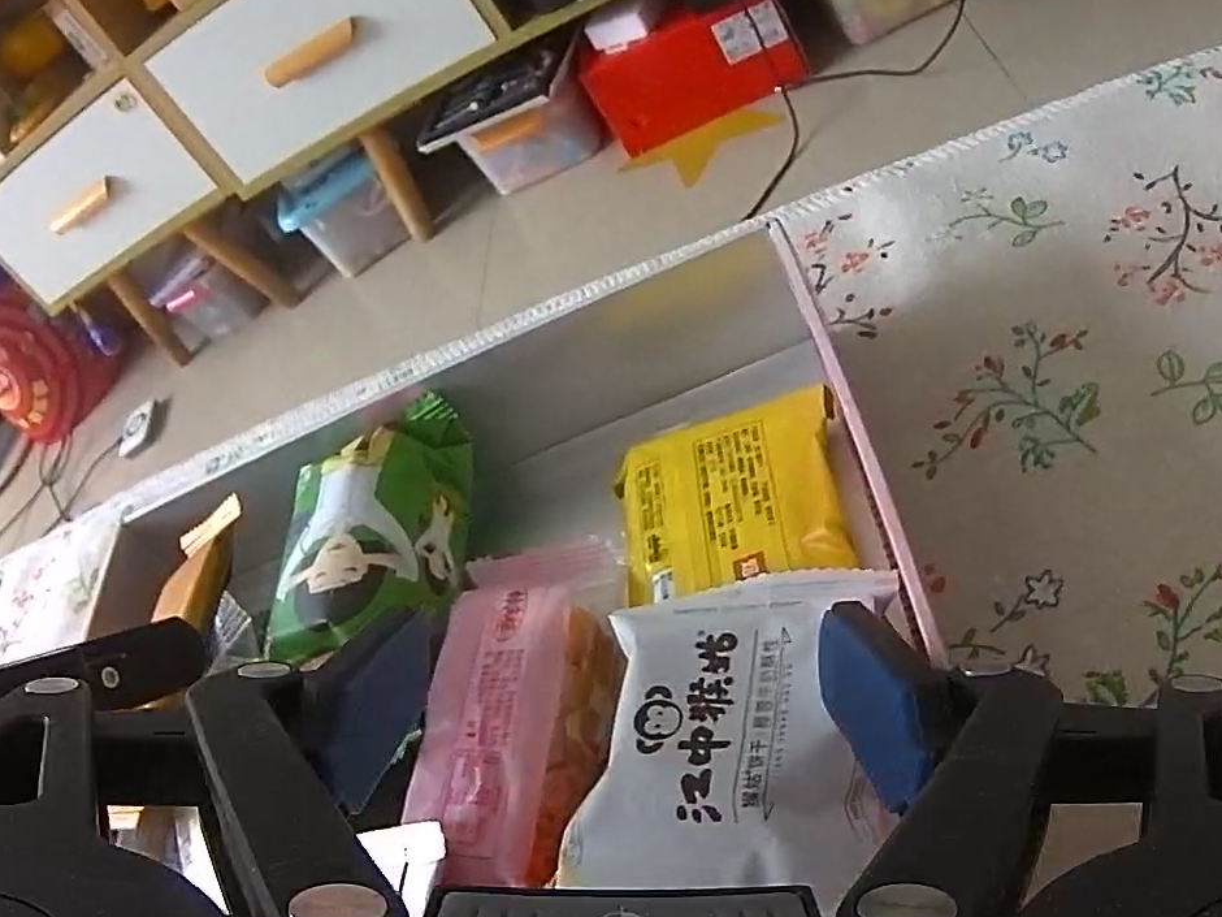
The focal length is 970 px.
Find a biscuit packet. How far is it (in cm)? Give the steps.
Pixel: (727, 500)
Edges: (624, 513), (832, 477)
Size in pixels = √((832 - 624)² + (513 - 477)²) = 211 px
Physical size ≈ 5.3 cm
Depth = focal length × physical size / size in pixels = 970 × 5.3 / 211 = 24.4 cm
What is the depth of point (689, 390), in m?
0.285
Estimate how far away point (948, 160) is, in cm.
30.2
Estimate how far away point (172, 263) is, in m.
1.206
